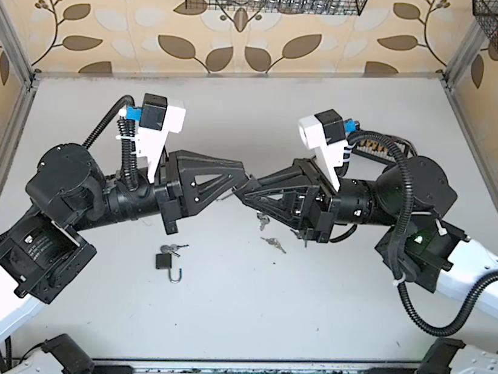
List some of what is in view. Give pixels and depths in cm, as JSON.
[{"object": "black padlock open shackle", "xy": [162, 260], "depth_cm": 89.7}]
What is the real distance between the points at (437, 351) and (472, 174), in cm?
50.5
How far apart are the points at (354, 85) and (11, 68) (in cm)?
93.7
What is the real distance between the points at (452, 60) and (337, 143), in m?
0.888
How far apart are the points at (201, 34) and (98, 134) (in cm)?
64.6
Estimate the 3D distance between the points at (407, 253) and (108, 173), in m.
0.360
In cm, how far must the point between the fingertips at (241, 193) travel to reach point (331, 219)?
10.7
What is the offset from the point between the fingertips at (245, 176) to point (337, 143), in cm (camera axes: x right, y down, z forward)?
10.6, -4.1, -1.9
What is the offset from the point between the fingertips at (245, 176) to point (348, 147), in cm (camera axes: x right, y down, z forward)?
12.3, -3.5, -0.3
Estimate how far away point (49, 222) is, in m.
0.497
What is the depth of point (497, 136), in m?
1.139
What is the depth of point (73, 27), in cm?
114.5
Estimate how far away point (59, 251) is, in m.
0.470
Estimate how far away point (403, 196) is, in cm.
44.3
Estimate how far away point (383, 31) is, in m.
1.143
